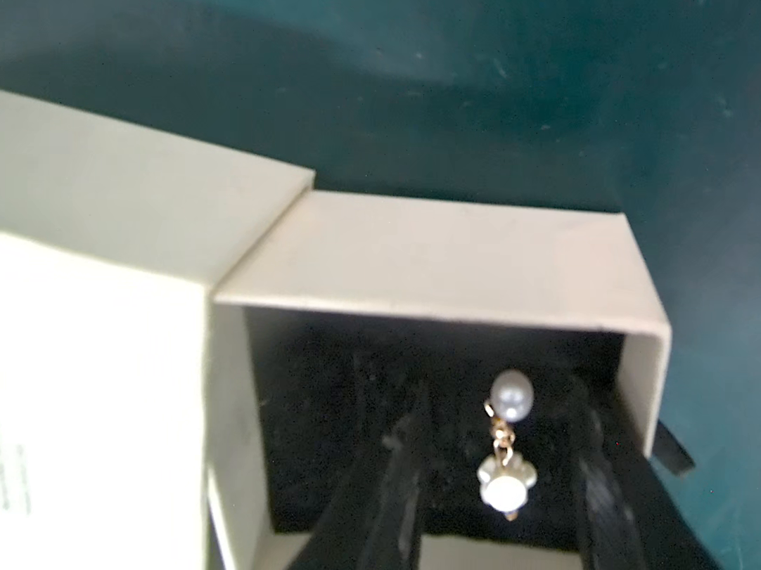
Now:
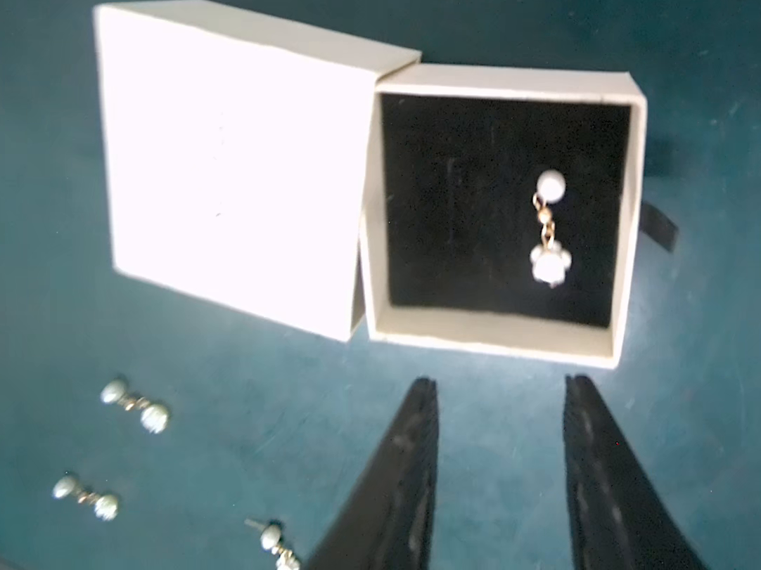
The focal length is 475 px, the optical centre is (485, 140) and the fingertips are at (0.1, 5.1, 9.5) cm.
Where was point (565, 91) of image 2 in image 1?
[533, 304]
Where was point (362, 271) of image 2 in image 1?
[218, 525]
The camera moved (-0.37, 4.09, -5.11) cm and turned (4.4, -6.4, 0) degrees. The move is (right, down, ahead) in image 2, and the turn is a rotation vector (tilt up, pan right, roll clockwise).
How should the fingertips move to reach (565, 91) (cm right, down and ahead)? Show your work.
In image 1: (533, 304)
Lens distortion: small
With the camera's turn undone = (533, 304) rotated by (-4.4, 6.4, 0) degrees = (590, 349)
Parallax in y = 349 - 91 = 258 px
Pixels from centre = 349 - 140 = 209 px
Depth = (focal length * move down - pixels from centre * move ahead) / parallax = (475 * 4.09 - 209 * (-5.11)) / 258 = (1942.75 - (-1067.99)) / 258 = 3010.74 / 258 = 11.7 cm
Right of the camera = (x - centre x) * depth / focal length = (565 - 485) * 11.7 / 475 = 2.0 cm
Down from the camera = (y - centre y) * depth / focal length = (91 - 140) * 11.7 / 475 = -1.2 cm
From the fingertips = (right, down, depth) - fingertips = (2.0, -1.2, 11.7) - (0.1, 5.1, 9.5) = (1.9, -6.3, 2.2) cm
Would closing now pinch that exact spot? no
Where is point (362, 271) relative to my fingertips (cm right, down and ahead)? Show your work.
In image 1: (218, 525)
Lens distortion: small
With the camera's turn undone = (218, 525) rotated by (-4.4, 6.4, 0) degrees = (269, 565)
Parallax in y = 565 - 271 = 294 px
Pixels from centre = 565 - 140 = 425 px
Depth = (focal length * move down - pixels from centre * move ahead) / parallax = (475 * 4.09 - 425 * (-5.11)) / 294 = (1942.75 - (-2171.75)) / 294 = 4114.5 / 294 = 14.0 cm
Right of the camera ~ -3.7 cm
Down from the camera ~ 3.6 cm
From the fingertips = (right, down, depth) - fingertips = (-3.7, 3.6, 14.0) - (0.1, 5.1, 9.5) = (-3.8, -1.5, 4.5) cm
Would closing now pinch that exact spot? no
